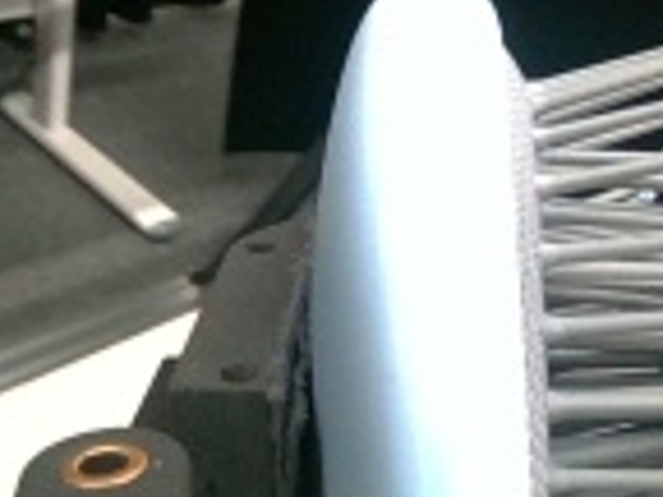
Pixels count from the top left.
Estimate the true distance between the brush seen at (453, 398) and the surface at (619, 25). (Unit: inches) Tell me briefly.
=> The distance from the brush seen at (453, 398) to the surface at (619, 25) is 56.1 inches.
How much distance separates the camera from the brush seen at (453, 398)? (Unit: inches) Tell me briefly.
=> The brush seen at (453, 398) appears at a camera distance of 2.9 inches.
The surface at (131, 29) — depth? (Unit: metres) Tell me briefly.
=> Measured from the camera, the surface at (131, 29) is 2.359 metres away.
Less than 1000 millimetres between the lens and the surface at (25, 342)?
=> no
